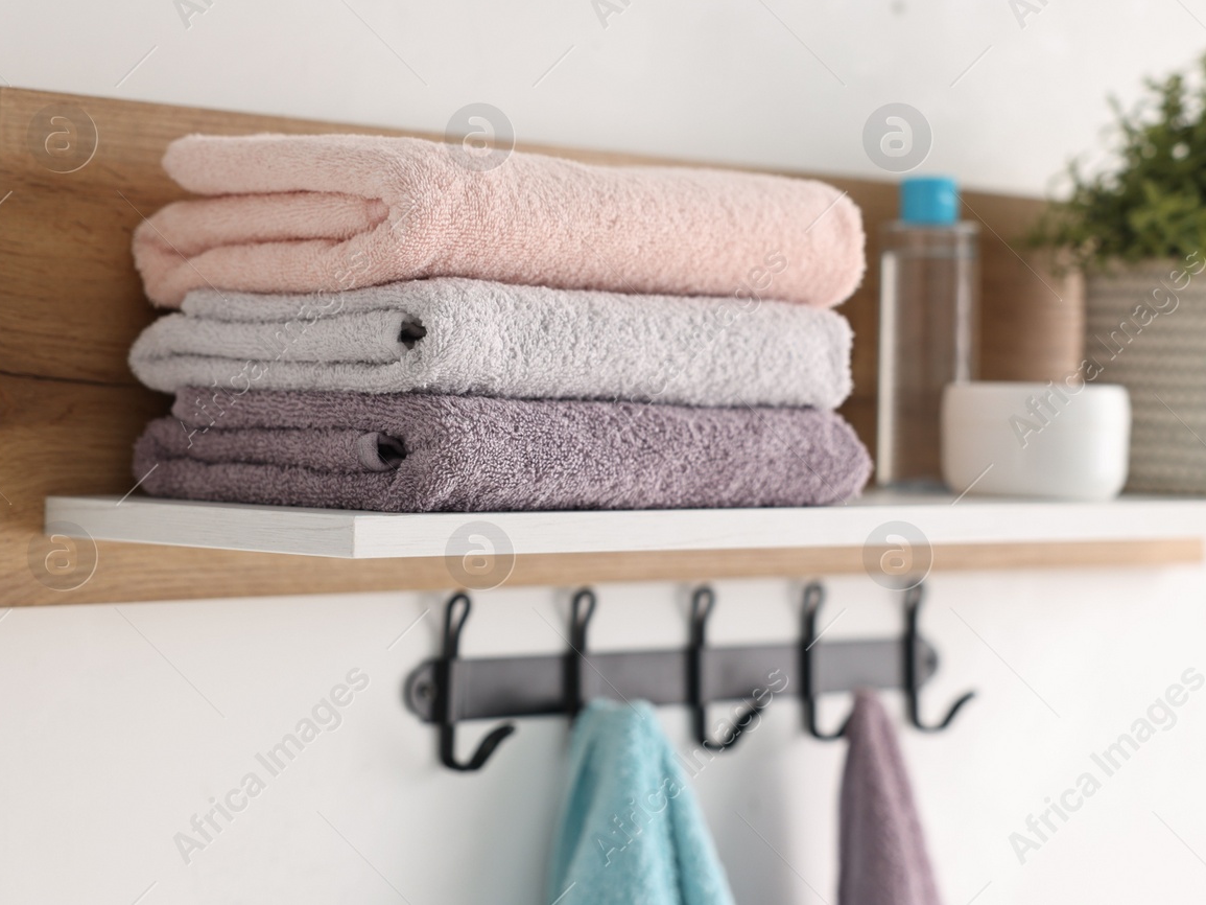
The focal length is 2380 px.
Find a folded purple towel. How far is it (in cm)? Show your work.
Pixel: (489, 453)
Opposite edges: (138, 447), (865, 462)
Apparent size = sqrt((865 - 138)^2 + (462 - 447)^2) = 727 px
Real size ≈ 30.6 cm
Distance = focal length * real size / apparent size = 2380 * 30.6 / 727 = 100.2 cm
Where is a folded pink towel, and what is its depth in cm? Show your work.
Pixel: (485, 225)
Opposite edges: (148, 219), (860, 240)
Apparent size = sqrt((860 - 148)^2 + (240 - 219)^2) = 712 px
Real size ≈ 30.4 cm
Distance = focal length * real size / apparent size = 2380 * 30.4 / 712 = 101.6 cm
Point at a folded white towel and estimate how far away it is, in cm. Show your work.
Pixel: (501, 344)
Opposite edges: (140, 339), (847, 353)
Apparent size = sqrt((847 - 140)^2 + (353 - 339)^2) = 707 px
Real size ≈ 30.0 cm
Distance = focal length * real size / apparent size = 2380 * 30.0 / 707 = 101.0 cm
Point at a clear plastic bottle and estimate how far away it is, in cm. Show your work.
Pixel: (922, 328)
Opposite edges: (905, 486), (939, 178)
Apparent size = sqrt((939 - 905)^2 + (486 - 178)^2) = 310 px
Real size ≈ 16.7 cm
Distance = focal length * real size / apparent size = 2380 * 16.7 / 310 = 128.2 cm
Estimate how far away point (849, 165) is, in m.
1.313
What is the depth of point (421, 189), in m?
0.957
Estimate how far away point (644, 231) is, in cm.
103.1
